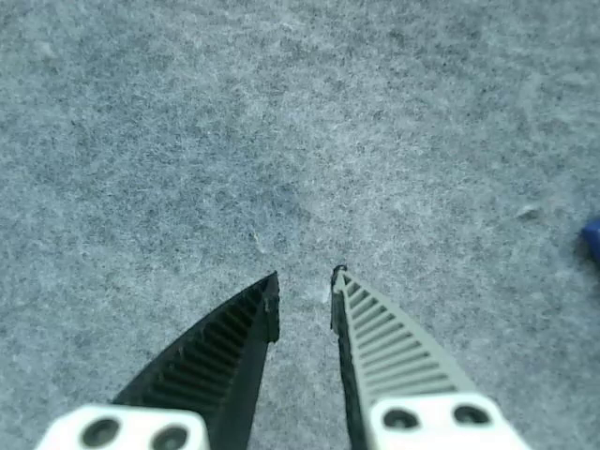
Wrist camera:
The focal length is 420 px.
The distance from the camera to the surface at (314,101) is 14.9 centimeters.
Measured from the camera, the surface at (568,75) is 14.1 centimeters away.
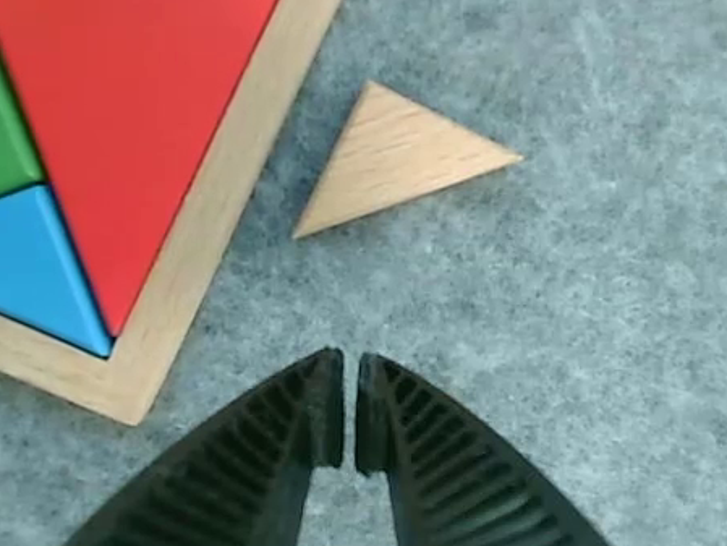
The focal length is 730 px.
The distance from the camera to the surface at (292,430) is 10.6 centimeters.
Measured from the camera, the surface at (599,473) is 15.7 centimeters away.
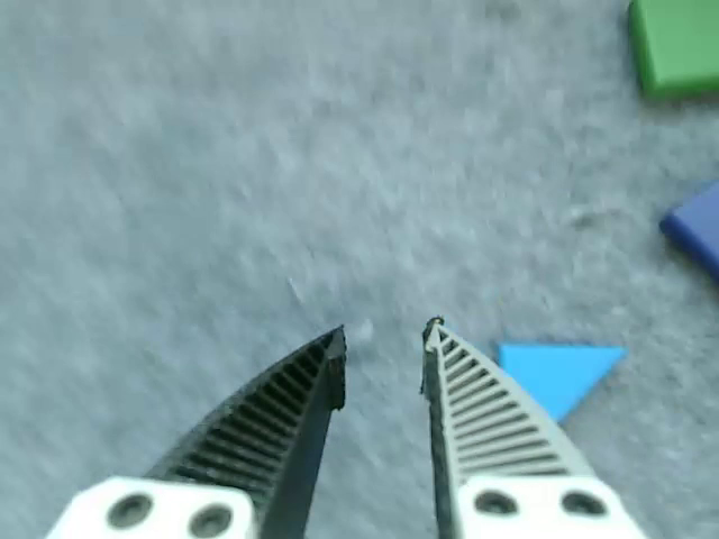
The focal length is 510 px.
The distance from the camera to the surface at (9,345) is 19.1 centimeters.
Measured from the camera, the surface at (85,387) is 18.0 centimeters away.
